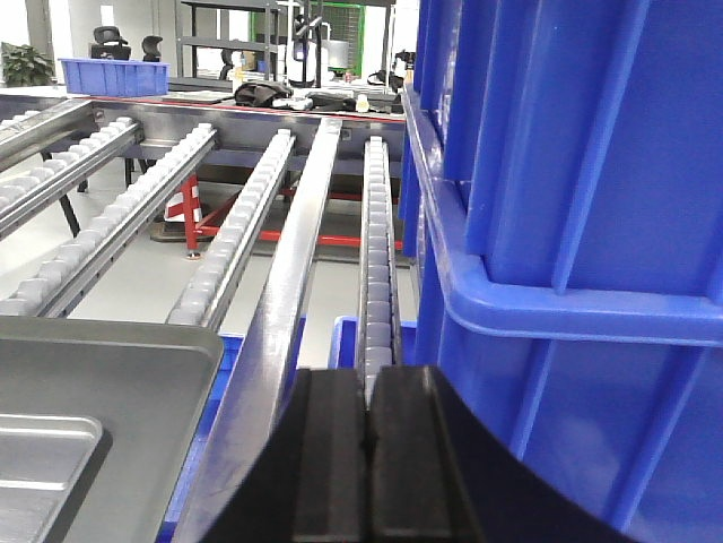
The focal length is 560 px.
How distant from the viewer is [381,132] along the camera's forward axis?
3.726 ft

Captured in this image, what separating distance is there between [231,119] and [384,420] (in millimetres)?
1096

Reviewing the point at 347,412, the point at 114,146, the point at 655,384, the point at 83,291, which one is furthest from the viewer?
the point at 114,146

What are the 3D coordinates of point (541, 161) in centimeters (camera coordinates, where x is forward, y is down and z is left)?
(22.2, -3.6, -7.1)

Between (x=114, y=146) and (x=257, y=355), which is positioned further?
(x=114, y=146)

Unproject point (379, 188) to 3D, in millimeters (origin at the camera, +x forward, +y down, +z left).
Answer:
(883, -103, -29)

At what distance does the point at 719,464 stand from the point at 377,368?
0.252 m

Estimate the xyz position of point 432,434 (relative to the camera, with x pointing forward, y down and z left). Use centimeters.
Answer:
(8.8, 2.8, -1.1)

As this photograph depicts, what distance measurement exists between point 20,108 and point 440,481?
1.357 m

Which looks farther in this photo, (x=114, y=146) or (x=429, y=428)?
(x=114, y=146)

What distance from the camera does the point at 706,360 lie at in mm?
237

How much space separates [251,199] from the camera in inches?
31.90

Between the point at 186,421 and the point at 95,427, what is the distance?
0.187 feet

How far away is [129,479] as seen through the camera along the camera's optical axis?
323 millimetres

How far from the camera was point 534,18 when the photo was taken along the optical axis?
0.675 ft

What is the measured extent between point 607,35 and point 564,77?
0.062 feet

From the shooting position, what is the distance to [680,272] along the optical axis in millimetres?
236

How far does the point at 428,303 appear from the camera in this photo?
0.377m

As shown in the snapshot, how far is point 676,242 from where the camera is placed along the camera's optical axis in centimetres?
23.1

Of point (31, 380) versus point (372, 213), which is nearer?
point (31, 380)

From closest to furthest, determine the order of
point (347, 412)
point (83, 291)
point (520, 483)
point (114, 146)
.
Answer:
point (520, 483) → point (347, 412) → point (83, 291) → point (114, 146)

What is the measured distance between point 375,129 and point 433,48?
0.578 metres

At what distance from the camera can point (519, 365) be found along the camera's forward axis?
0.253 metres
